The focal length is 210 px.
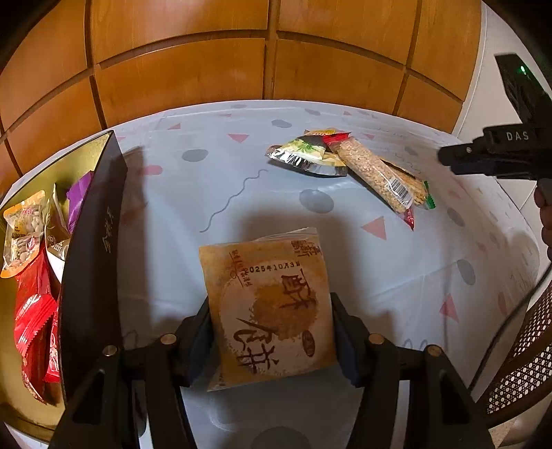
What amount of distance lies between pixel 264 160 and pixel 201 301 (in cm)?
15.6

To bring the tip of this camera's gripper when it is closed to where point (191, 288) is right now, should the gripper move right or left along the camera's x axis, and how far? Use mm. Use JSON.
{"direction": "left", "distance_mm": 48}

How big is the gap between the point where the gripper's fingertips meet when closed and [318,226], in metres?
0.066

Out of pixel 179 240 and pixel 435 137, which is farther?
pixel 435 137

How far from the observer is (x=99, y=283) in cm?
9.0

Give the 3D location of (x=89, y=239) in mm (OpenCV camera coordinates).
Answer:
(-103, -1, 87)

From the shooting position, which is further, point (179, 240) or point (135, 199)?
point (135, 199)

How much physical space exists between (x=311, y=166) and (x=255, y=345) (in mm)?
156

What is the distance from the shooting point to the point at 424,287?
130 millimetres

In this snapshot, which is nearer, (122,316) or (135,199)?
(122,316)

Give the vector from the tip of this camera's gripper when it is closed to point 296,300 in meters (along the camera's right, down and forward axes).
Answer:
(0.012, -0.007, -0.035)

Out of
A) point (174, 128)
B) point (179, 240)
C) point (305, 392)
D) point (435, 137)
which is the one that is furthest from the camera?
point (435, 137)

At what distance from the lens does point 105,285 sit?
96 mm

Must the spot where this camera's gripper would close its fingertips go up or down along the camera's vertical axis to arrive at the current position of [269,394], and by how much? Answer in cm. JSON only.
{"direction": "down", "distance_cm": 4.3}

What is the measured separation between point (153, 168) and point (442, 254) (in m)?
0.309

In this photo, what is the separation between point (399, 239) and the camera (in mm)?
159

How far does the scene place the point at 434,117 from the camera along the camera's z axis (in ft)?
1.563

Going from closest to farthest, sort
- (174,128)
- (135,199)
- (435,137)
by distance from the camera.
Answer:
(135,199) < (174,128) < (435,137)

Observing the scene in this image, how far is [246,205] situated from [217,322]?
0.337 feet

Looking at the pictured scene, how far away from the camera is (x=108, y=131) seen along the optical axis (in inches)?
6.35

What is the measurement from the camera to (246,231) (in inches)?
5.97

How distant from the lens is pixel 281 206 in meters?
0.169

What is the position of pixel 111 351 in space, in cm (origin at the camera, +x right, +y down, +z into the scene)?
(-6.5, 4.5, 5.9)

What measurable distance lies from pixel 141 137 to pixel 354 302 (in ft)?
1.092

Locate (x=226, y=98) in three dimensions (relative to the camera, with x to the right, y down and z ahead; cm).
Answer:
(-9.5, -30.3, 37.2)

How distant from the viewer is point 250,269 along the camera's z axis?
105 mm

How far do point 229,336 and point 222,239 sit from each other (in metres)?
0.077
